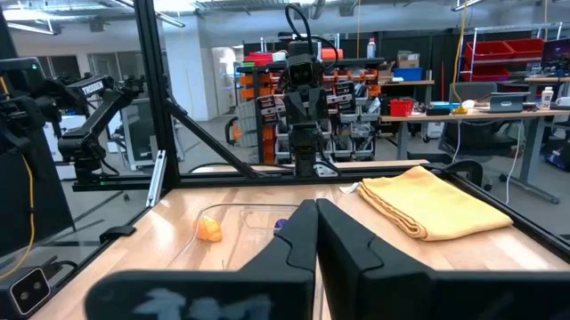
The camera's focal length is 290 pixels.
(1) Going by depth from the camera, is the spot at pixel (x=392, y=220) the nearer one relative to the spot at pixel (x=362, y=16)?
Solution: yep
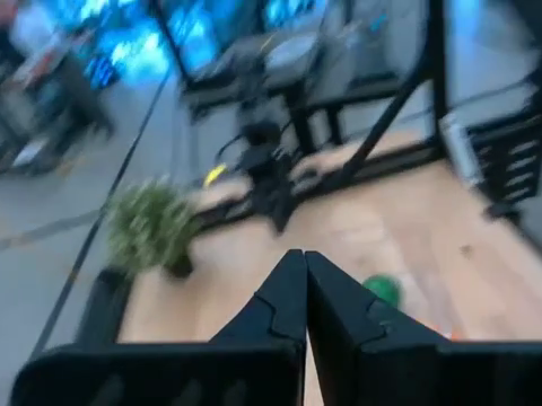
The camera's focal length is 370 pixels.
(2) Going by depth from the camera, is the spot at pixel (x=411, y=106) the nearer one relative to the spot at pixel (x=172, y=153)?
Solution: yep
